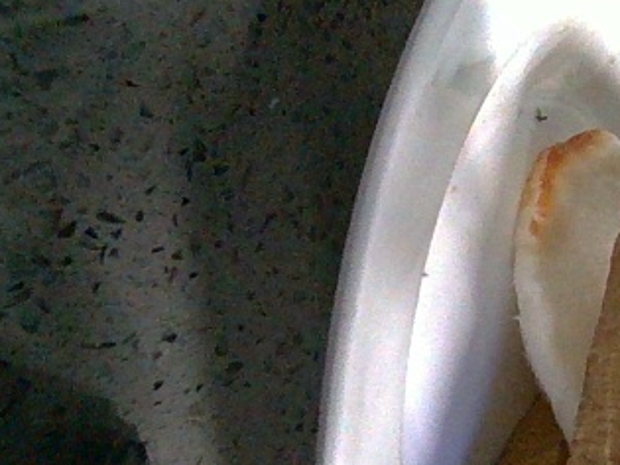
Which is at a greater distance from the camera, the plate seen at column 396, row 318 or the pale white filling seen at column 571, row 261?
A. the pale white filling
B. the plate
A

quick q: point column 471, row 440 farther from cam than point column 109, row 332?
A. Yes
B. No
A

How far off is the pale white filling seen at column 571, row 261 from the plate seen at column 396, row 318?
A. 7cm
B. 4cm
A

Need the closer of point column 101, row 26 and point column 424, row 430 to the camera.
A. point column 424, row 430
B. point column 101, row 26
B

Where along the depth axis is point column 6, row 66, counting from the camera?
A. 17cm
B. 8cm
B

